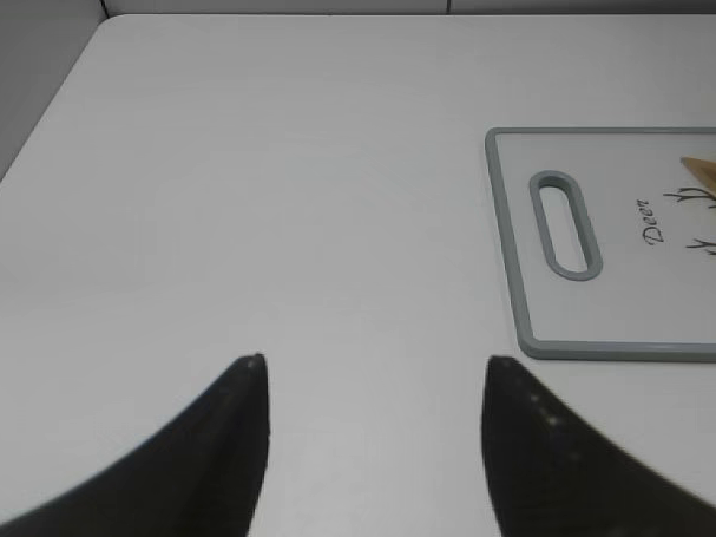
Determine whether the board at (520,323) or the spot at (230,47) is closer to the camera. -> the board at (520,323)
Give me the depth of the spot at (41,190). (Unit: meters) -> 0.494 meters
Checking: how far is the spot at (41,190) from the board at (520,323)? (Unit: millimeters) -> 404 millimeters
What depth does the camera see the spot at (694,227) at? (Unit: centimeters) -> 44.2 centimeters
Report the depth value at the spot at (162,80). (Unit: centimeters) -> 58.8 centimeters
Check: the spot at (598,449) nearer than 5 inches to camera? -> yes
